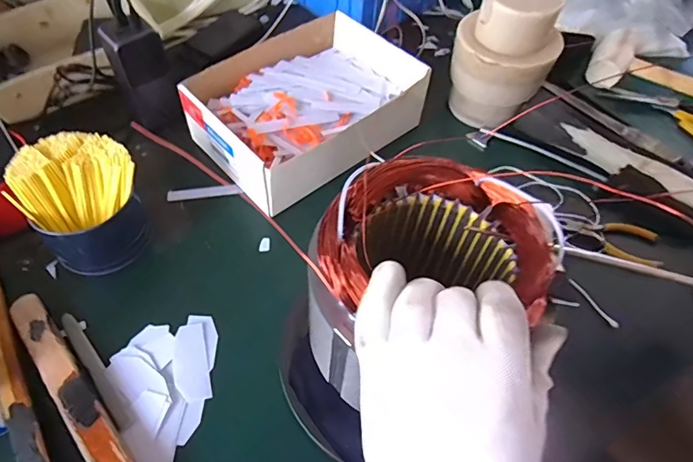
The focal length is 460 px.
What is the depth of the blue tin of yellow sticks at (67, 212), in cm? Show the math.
Endpoints: (5, 198), (138, 198)
Real span ~ 12.8 cm
Span in the image = 138 - 5 = 133 px
Distance from the camera = focal length * real span / span in the image = 460 * 12.8 / 133 = 44.3 cm
